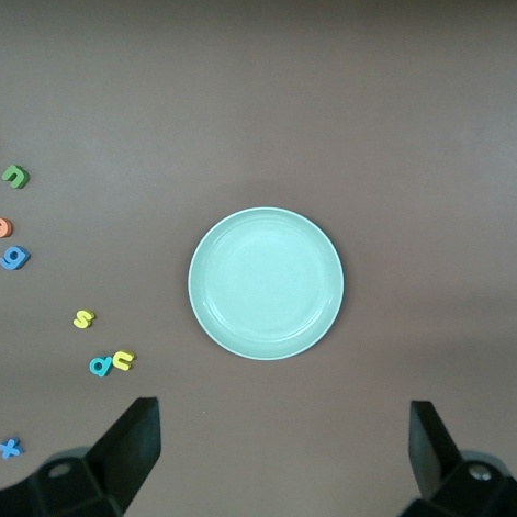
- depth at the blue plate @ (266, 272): 22.2 in.
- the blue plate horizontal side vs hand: Left.
